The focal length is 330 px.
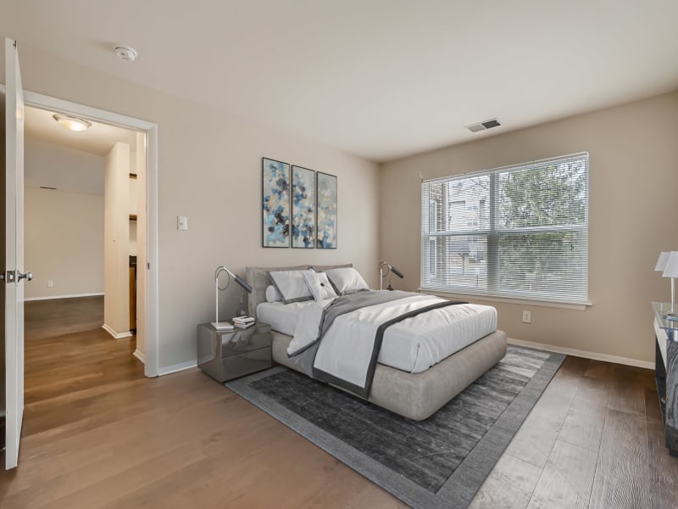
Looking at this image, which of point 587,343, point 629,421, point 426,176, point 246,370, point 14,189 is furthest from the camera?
point 426,176

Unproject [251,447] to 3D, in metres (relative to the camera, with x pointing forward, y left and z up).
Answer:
(1.87, 0.50, -1.10)

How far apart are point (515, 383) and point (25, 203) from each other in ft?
31.8

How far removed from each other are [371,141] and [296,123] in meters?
1.10

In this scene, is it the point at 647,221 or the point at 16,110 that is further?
the point at 647,221

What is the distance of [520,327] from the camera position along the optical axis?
394 centimetres

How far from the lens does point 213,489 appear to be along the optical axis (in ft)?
5.03

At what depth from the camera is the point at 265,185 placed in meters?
3.79

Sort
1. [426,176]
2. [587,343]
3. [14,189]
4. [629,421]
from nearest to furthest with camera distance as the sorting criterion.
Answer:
[14,189], [629,421], [587,343], [426,176]

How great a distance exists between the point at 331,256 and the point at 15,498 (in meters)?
3.58

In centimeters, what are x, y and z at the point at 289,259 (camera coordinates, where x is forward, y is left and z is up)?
(409, 62, -6)

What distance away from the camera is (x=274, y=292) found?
3445 millimetres

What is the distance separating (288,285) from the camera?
346 cm

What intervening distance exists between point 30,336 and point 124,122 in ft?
11.2

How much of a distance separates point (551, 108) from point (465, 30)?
177 centimetres

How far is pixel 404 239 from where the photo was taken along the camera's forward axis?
16.7 ft

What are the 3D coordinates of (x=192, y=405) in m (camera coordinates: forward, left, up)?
(2.39, 1.06, -1.10)

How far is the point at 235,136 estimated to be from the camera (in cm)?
354

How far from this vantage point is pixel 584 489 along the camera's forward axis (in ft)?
5.07

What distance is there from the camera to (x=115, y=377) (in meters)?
2.94

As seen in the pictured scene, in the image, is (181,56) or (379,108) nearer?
(181,56)

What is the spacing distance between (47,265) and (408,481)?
29.9 ft
